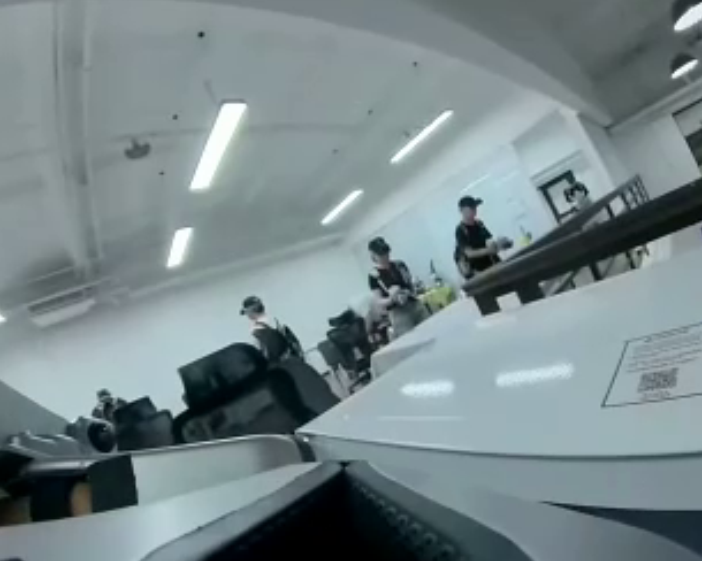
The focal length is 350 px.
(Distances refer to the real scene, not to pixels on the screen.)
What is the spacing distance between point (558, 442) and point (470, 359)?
6.64 inches

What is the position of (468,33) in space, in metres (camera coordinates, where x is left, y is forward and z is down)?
(-0.572, 1.456, -1.228)

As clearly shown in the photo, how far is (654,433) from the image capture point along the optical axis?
0.09 metres

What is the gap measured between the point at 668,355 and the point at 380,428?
0.18m

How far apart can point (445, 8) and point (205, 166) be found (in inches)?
84.61

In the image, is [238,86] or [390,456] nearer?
[390,456]

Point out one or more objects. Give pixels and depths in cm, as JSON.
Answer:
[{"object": "microwave", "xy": [661, 366], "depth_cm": 12.4}]

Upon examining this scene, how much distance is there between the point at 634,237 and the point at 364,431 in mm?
650

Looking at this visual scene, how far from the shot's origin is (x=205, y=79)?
2.55m

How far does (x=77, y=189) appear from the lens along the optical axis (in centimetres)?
275.6

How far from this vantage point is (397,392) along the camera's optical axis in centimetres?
29.9

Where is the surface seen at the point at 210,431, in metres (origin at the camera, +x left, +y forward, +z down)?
(0.461, 1.036, 0.491)

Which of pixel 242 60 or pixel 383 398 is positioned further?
pixel 242 60

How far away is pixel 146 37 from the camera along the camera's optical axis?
1.95m

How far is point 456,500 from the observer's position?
2.93 inches

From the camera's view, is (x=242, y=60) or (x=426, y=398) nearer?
(x=426, y=398)

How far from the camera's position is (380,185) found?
16.340 ft

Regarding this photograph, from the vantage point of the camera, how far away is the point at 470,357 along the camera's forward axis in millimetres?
297
